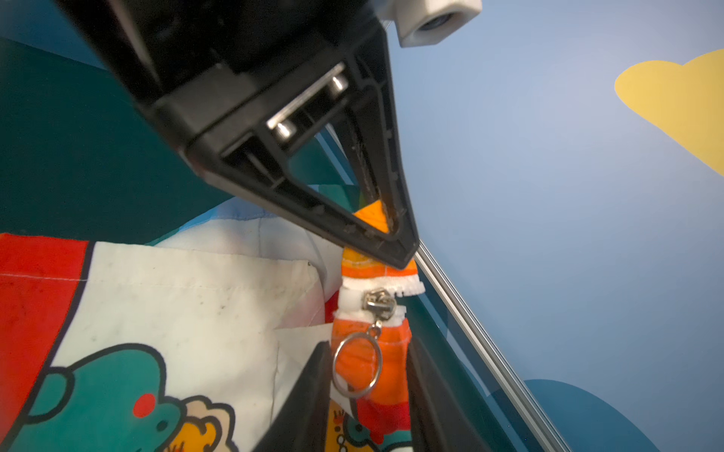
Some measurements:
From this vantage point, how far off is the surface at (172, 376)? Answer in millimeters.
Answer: 152 mm
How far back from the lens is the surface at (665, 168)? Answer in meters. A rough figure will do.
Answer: 0.38 m
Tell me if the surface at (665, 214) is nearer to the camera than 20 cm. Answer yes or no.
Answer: No
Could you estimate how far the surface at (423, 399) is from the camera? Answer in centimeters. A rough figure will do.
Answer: 7 cm
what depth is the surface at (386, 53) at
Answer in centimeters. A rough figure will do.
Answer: 8 cm
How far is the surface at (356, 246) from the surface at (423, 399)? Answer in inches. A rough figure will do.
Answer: 2 in
